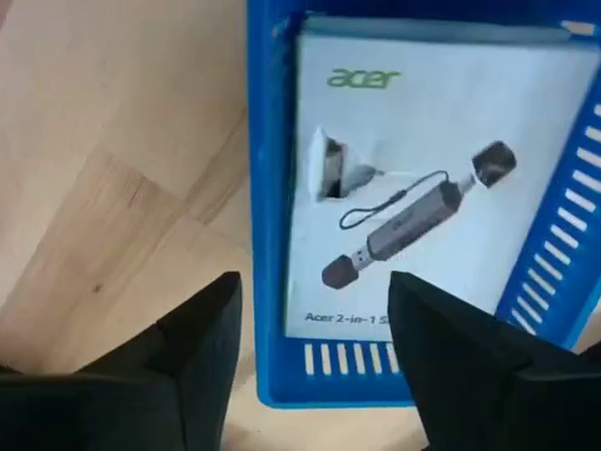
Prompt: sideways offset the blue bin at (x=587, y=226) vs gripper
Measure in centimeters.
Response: Right: 8.5 cm

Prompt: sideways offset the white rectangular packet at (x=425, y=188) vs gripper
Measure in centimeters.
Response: Right: 3.5 cm

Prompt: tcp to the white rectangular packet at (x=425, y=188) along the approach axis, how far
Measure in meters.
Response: 0.033 m

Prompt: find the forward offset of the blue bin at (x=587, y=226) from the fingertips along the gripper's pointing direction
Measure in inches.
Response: 0.9 in

